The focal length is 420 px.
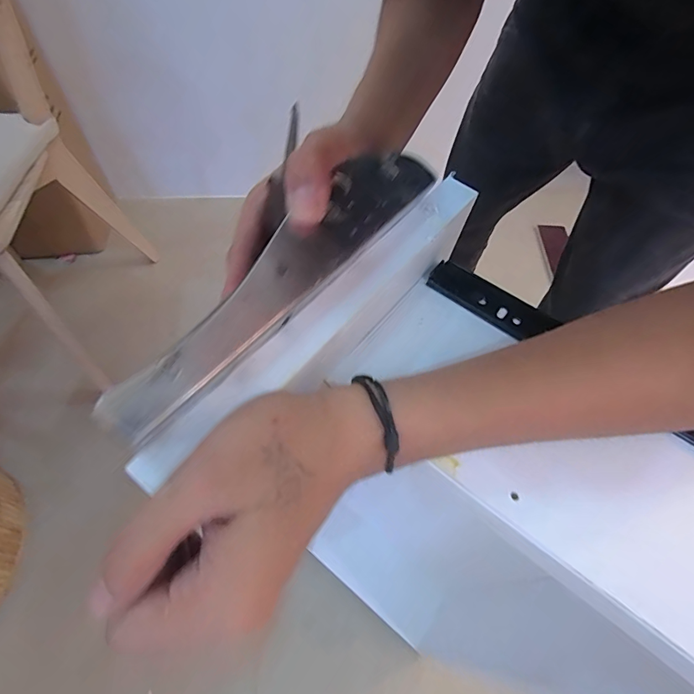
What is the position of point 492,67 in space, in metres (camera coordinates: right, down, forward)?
(0.185, -0.365, 0.543)

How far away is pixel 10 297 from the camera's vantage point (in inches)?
44.21

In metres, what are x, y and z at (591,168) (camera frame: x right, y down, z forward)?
(0.282, -0.211, 0.502)

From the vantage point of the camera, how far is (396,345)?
246mm

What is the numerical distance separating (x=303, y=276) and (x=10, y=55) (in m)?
0.916

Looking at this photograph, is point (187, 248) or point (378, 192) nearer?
point (378, 192)

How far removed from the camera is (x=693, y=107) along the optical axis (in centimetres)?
42.2

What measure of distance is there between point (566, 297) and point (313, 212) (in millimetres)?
429

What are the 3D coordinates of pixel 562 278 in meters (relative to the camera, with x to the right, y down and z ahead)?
(0.269, -0.089, 0.547)

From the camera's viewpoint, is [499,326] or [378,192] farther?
[499,326]

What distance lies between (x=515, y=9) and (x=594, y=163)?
21.0 centimetres

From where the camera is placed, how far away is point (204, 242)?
4.274 ft

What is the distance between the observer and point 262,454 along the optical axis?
0.146 metres

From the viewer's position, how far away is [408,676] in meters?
0.708

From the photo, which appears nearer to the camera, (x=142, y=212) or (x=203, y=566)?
(x=203, y=566)

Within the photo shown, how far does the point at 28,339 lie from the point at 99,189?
50.3 cm

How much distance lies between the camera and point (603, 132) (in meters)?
0.481

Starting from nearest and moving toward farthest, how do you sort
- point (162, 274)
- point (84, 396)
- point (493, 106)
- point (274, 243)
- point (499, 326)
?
point (274, 243) → point (499, 326) → point (493, 106) → point (84, 396) → point (162, 274)

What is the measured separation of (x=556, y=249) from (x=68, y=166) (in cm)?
147.9

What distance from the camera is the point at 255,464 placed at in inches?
5.65

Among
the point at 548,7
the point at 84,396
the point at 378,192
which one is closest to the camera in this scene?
the point at 378,192

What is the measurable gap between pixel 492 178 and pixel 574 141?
96 millimetres

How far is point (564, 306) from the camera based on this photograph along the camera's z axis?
0.519m
